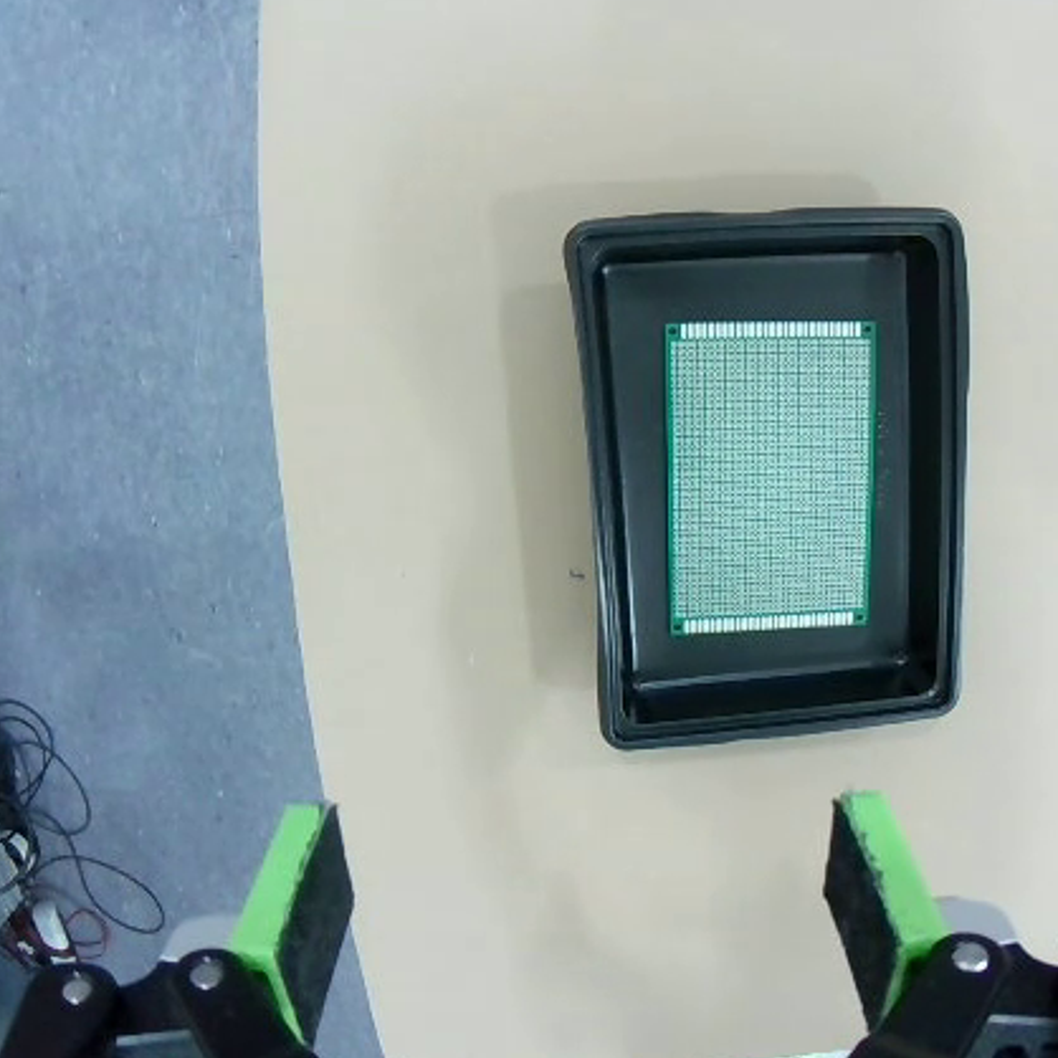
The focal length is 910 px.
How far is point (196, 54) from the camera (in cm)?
106.7
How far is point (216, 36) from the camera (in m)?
1.062
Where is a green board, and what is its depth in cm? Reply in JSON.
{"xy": [770, 398], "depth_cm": 33.0}
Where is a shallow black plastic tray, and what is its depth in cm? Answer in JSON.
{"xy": [887, 267], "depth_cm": 31.5}
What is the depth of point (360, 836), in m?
0.379
